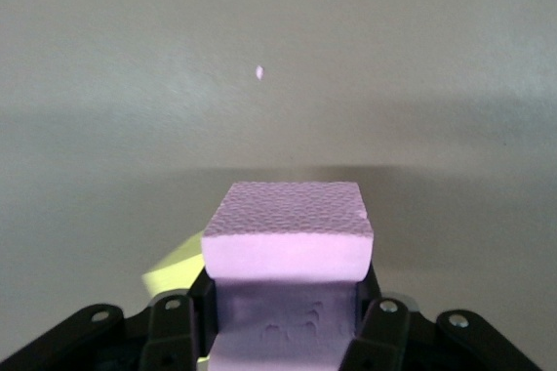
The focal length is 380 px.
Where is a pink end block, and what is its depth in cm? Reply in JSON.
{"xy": [288, 244], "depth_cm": 12.8}
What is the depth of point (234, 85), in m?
0.26
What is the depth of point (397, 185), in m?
0.26
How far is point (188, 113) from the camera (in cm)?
26.7
